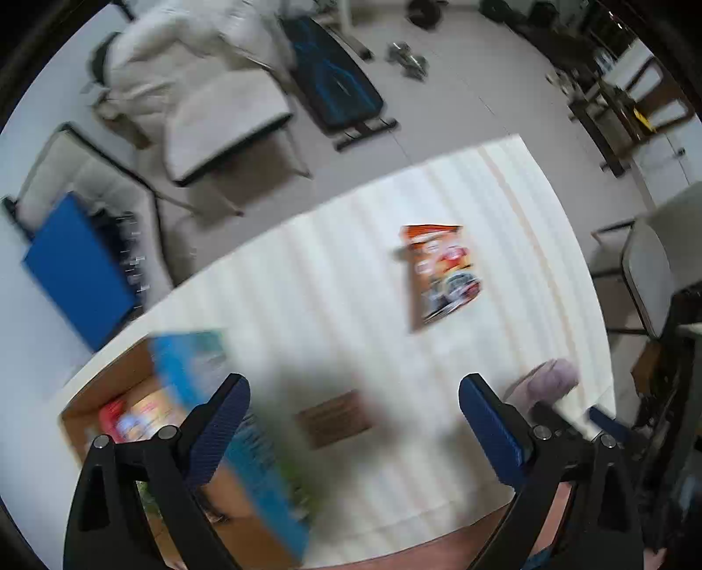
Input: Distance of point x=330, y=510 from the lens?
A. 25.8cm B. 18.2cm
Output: A
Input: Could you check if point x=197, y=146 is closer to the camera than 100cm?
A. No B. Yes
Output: B
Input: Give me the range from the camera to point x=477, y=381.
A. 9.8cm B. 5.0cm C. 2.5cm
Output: A
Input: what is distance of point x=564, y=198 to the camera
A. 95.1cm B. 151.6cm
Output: A
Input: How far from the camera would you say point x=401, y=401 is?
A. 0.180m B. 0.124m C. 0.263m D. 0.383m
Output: C
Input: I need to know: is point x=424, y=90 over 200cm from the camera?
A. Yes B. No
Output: B
